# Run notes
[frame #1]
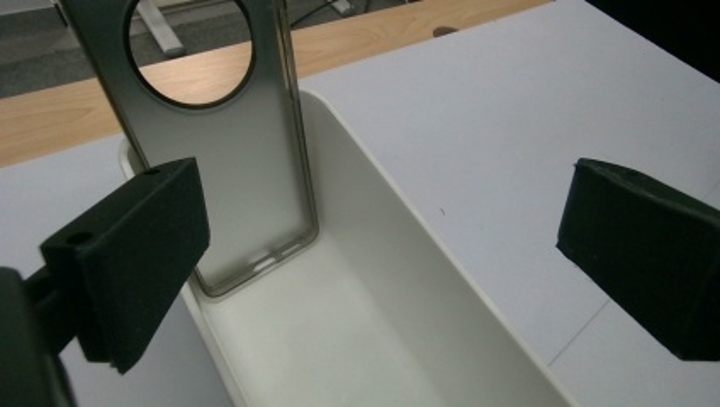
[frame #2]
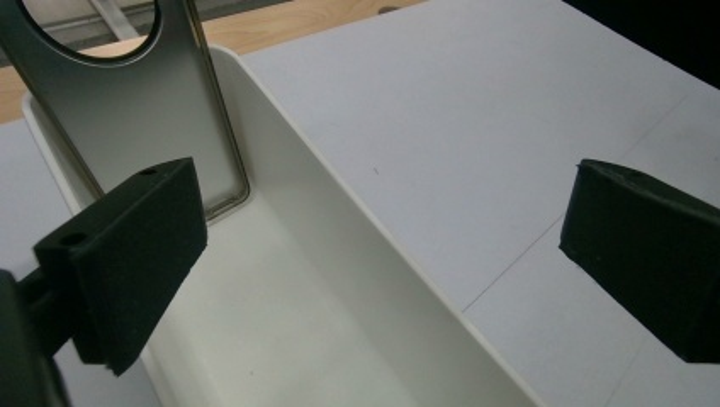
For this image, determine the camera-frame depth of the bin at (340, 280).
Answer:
0.212 m
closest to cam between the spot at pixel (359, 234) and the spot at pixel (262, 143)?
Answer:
The spot at pixel (359, 234)
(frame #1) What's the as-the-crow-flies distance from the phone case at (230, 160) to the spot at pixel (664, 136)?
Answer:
0.440 m
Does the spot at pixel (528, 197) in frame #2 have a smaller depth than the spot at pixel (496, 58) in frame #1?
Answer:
Yes
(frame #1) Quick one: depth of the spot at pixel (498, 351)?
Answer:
0.145 m
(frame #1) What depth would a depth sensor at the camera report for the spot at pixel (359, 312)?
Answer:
0.223 m
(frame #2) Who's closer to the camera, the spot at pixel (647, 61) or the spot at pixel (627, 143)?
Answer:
The spot at pixel (627, 143)
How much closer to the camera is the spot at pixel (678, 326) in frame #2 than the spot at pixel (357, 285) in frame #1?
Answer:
0.164 m
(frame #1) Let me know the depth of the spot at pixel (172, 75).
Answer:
0.346 m
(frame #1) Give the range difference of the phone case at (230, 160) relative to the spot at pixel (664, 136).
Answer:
-0.202 m
